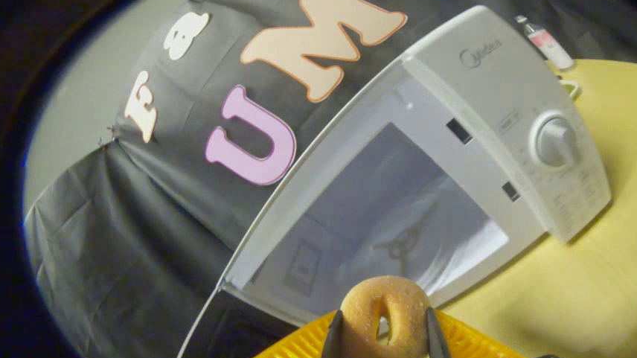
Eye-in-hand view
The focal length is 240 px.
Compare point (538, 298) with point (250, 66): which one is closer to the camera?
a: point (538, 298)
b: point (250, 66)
a
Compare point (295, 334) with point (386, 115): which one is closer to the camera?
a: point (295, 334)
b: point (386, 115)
a
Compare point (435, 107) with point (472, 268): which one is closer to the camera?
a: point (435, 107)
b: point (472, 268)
a
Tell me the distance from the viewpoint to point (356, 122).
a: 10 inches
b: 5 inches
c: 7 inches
c
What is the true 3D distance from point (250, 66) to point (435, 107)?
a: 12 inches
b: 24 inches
b
